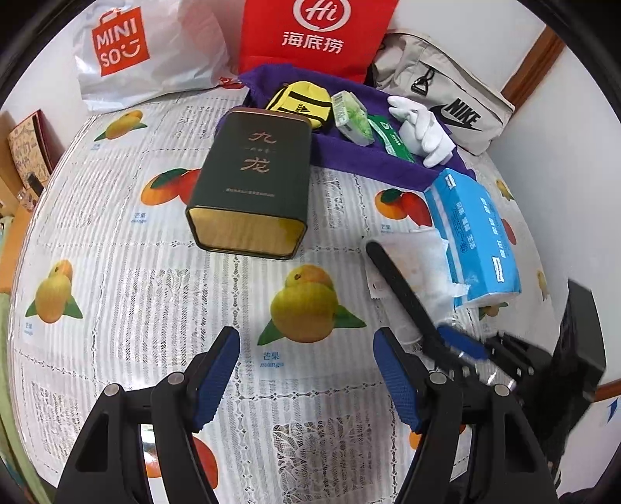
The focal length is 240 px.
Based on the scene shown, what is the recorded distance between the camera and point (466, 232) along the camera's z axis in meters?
0.207

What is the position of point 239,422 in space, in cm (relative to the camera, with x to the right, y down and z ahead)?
(-4.8, 11.0, 14.1)

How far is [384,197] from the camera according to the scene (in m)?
0.256

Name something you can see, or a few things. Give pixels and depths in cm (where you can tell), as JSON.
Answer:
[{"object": "blue tissue pack", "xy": [473, 236], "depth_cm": 19.8}, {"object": "white Miniso bag", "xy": [147, 50]}, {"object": "red bag", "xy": [314, 35]}, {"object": "yellow pouch", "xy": [300, 103], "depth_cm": 26.0}, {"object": "purple cloth", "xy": [357, 154], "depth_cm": 23.3}, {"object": "white glove", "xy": [422, 129], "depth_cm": 26.1}]

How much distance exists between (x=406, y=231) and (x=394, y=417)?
7.50 inches

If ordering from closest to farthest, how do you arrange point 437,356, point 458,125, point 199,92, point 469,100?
point 437,356 < point 199,92 < point 469,100 < point 458,125

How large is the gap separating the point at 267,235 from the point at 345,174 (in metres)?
0.144

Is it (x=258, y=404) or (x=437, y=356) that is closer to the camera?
(x=258, y=404)

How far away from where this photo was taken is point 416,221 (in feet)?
0.842

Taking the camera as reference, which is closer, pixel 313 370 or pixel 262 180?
pixel 262 180

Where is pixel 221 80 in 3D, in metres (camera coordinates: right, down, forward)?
(-0.137, -0.304, 0.275)

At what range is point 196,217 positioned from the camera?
141 millimetres

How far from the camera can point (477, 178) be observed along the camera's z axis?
35.9cm

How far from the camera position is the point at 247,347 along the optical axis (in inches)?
6.45

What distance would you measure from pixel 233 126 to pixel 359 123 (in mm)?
166

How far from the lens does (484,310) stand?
0.769 feet

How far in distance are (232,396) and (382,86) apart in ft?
1.745

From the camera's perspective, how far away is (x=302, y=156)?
0.165 metres
